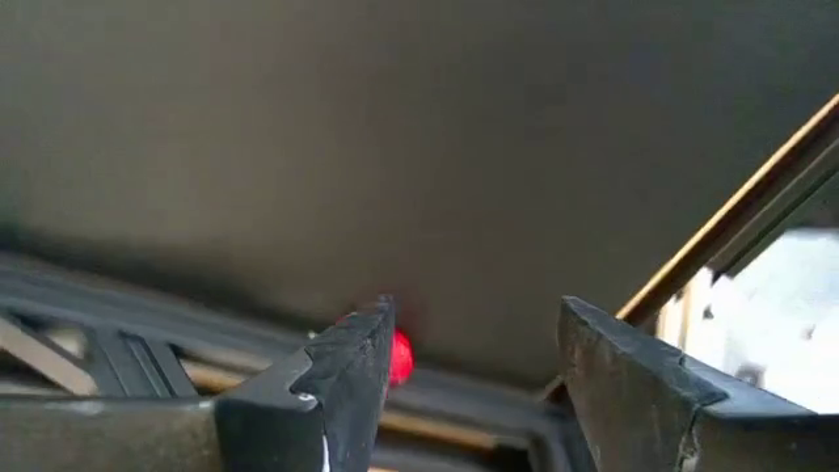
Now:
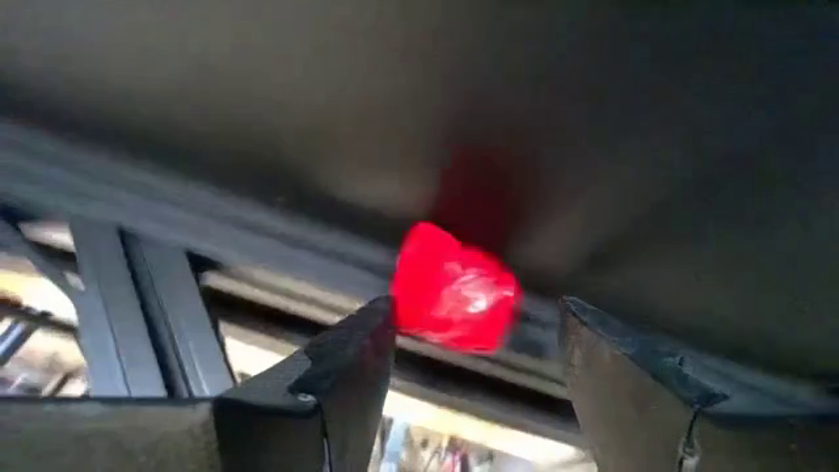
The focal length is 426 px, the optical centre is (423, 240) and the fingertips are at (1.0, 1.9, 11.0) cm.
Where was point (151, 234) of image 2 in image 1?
[141, 333]
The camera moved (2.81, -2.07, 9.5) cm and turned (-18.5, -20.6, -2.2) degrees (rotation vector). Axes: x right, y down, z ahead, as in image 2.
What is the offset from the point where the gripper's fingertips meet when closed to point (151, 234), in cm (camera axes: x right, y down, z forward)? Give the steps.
Same point in image 1: (141, 333)
Lens distortion: small
With the camera's turn undone = (141, 333) rotated by (18.5, 20.6, 2.2) degrees = (328, 183)
Disparity in x = 328 − 151 = 177 px
Pixels from centre = 328 − 423 = -95 px
Depth = (focal length × move right − pixels from centre × move ahead) / disparity = (426 × 2.81 − (-95) × 9.5) / 177 = (1197.06 − (-902.5)) / 177 = 2099.56 / 177 = 11.9 cm
Right of the camera = (x − centre x) × depth / focal length = (151 − 423) × 11.9 / 426 = -7.6 cm
Down from the camera = (y − centre y) × depth / focal length = (234 − 240) × 11.9 / 426 = -0.2 cm
Offset = (right, down, depth) − fingertips = (-7.6, -0.2, 11.9) − (1.0, 1.9, 11.0) = (-8.6, -2.1, 0.9) cm
Between the fingers? no
